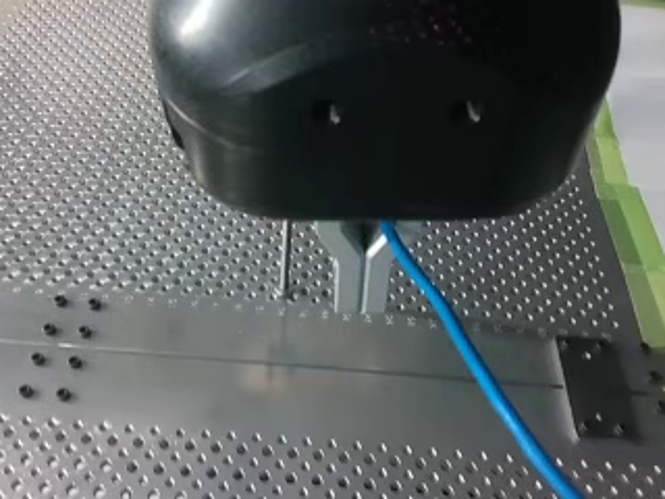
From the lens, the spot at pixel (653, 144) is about 30.8 inches away.
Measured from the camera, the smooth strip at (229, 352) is 21.3 inches away.
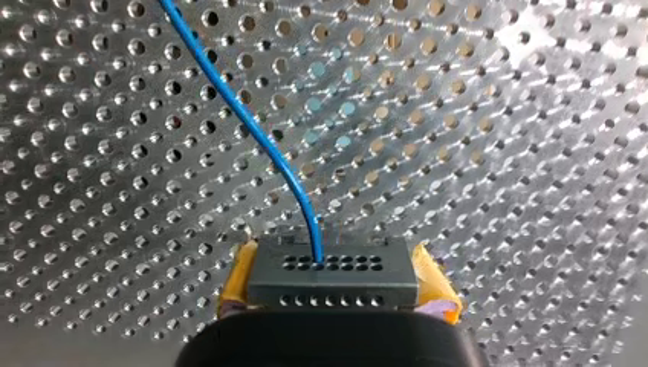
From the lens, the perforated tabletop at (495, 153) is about 10.8 inches away.
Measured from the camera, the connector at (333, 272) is 4.5 inches away.
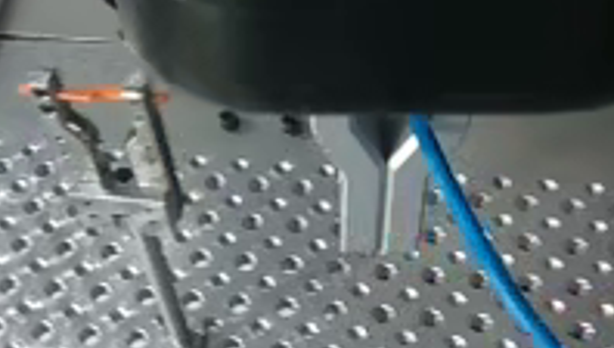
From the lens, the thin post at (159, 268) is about 13.0 inches away.
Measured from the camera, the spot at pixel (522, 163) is 16.9 inches away.
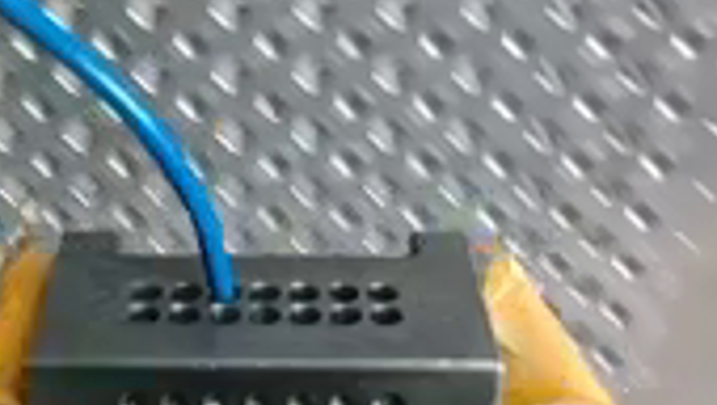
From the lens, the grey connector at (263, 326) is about 4.6 inches away.
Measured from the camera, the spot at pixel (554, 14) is 12.0 inches away.
